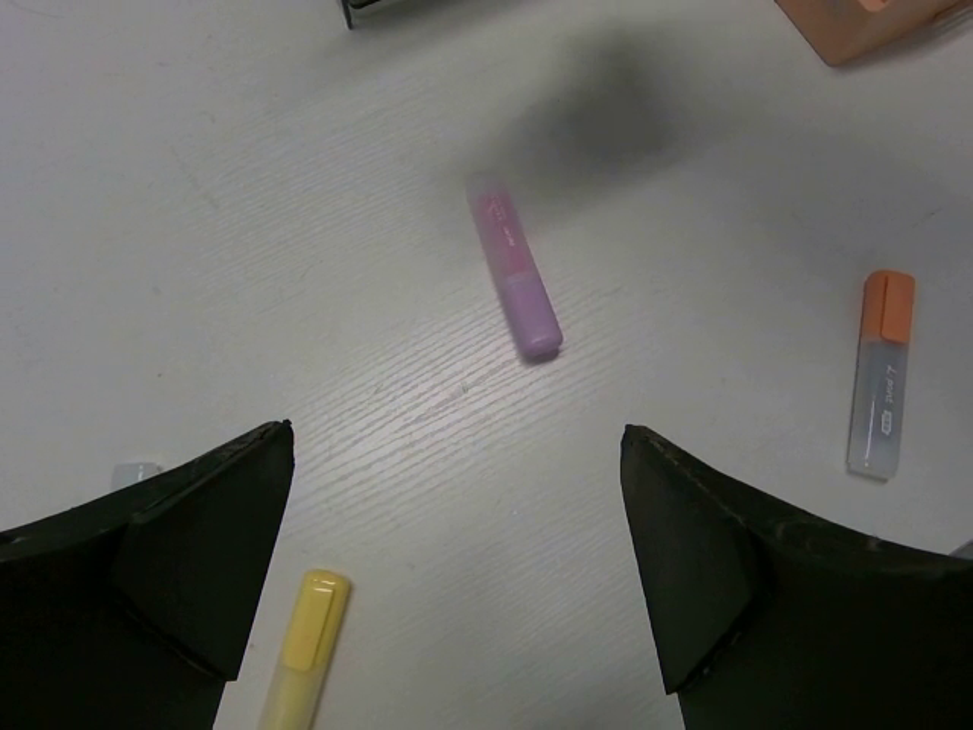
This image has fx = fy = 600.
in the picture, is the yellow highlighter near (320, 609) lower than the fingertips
yes

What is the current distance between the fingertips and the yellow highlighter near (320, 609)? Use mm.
approximately 183 millimetres

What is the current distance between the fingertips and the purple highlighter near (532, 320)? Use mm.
approximately 183 millimetres

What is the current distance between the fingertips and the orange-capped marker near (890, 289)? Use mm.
approximately 301 millimetres

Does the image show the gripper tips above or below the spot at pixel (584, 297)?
below

